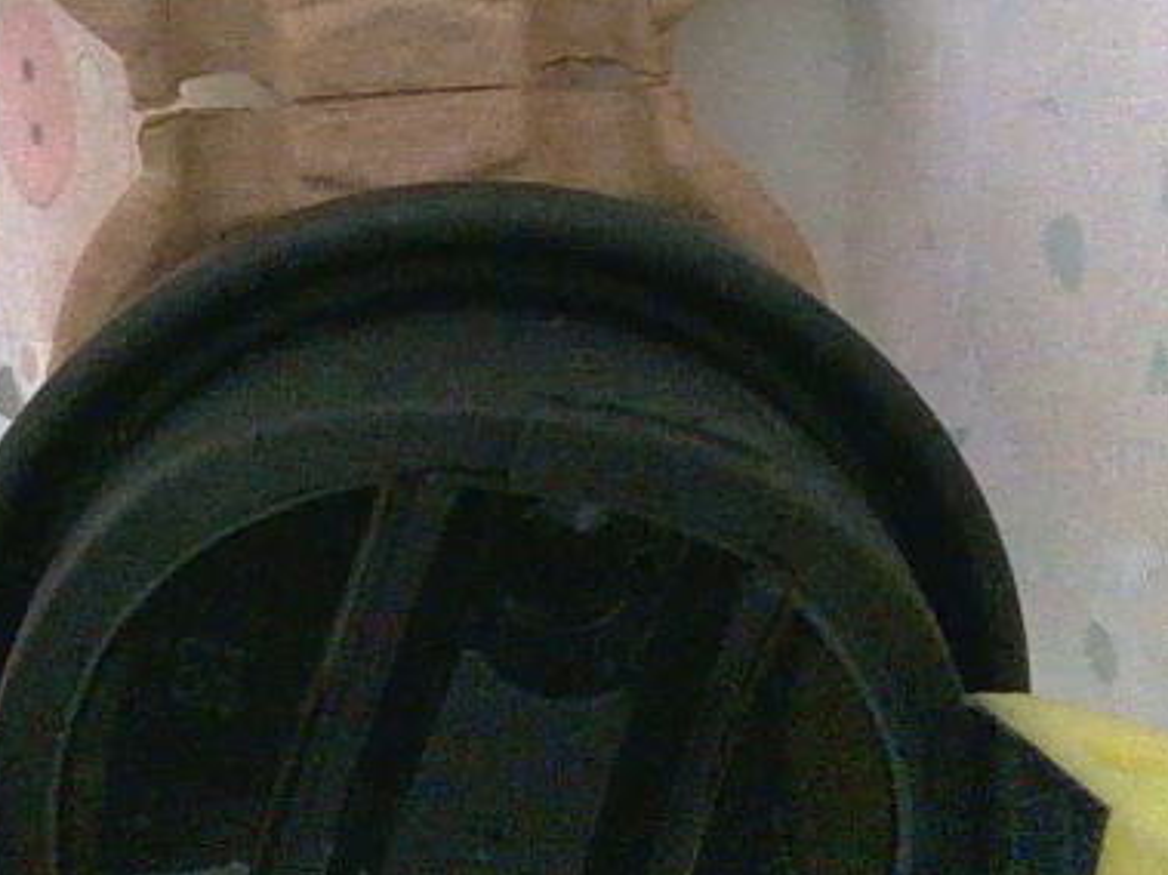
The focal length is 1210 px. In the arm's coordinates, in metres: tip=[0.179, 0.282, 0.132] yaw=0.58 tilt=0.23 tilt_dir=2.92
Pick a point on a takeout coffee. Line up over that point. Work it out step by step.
Takeout coffee: pixel (479, 571)
Where the gripper would land: (478, 764)
Offset right in the image ~ 0.002 m
Offset up in the image ~ 0.019 m
Image right, in the arm's axes = (cos(yaw), sin(yaw)) = (cos(0.58), sin(0.58)) = (0.836, 0.548)
Image up, in the arm's axes = (-sin(yaw), cos(yaw)) = (-0.548, 0.836)
Move = offset right * image right + offset up * image up = 0.002 * (0.836, 0.548) + 0.019 * (-0.548, 0.836) = (-0.009, 0.017) m
Target = tip + move = (0.179, 0.282) + (-0.009, 0.017) = (0.170, 0.299) m
Length of the move = sqrt((-0.009)**2 + 0.017**2) = 0.019 m
Lined up before moving (within 0.02 m)? 0.019 < 0.02, so yes
